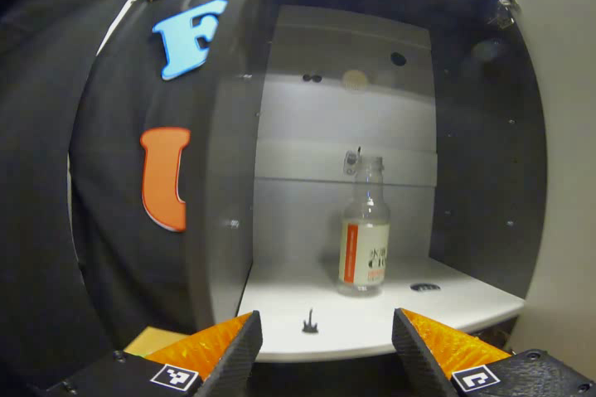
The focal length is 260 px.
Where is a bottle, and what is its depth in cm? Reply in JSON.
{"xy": [365, 214], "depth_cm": 30.8}
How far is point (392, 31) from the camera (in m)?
0.441
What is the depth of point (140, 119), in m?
0.525
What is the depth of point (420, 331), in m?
0.115
